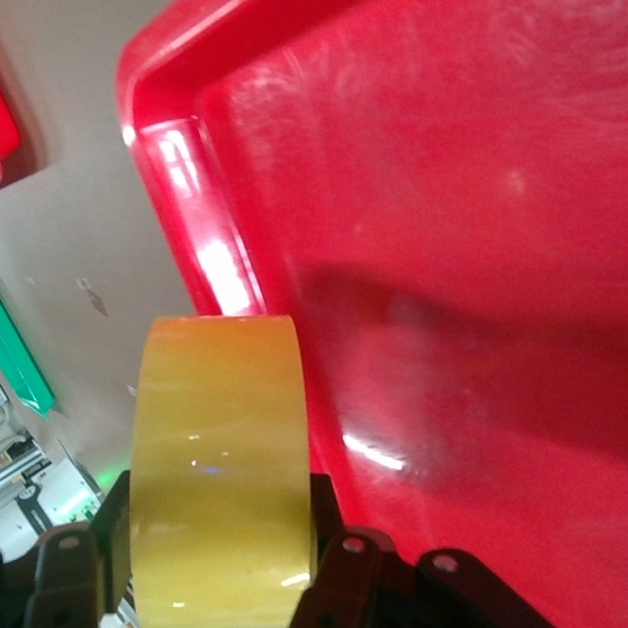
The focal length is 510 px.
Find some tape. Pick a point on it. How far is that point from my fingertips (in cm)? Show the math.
Where the fingertips would meet: pixel (229, 500), depth ≈ 16.4 cm
Tape: pixel (220, 444), depth ≈ 13.1 cm
Forward = object depth − fingertip depth = 13.1 − 16.4 = -3.3 cm
Right of the fingertips ≈ 0.0 cm
Down from the fingertips ≈ -2.7 cm
Distance = √(forward² + right² + down²) = √((-3.3)² + 0.0² + (-2.7)²) = 4.3 cm
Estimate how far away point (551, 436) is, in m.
0.18
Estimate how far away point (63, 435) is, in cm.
115.2
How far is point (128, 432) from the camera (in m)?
0.67
